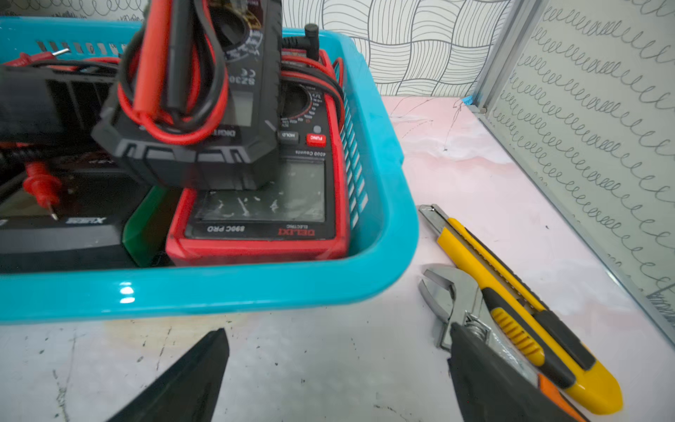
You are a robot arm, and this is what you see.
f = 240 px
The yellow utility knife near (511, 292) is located 15 cm from the end effector's fingertips.
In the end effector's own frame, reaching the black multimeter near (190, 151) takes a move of 6 cm to the left, 7 cm up and 3 cm forward.
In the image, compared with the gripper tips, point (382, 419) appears lower.
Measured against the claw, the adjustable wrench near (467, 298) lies right.
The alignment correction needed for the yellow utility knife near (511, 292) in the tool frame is 13 cm to the right and 4 cm down.
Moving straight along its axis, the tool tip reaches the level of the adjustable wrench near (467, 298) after 6 cm.
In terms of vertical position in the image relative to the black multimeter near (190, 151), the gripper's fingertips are further down.
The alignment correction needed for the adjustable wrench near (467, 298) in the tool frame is 9 cm to the right and 4 cm down.
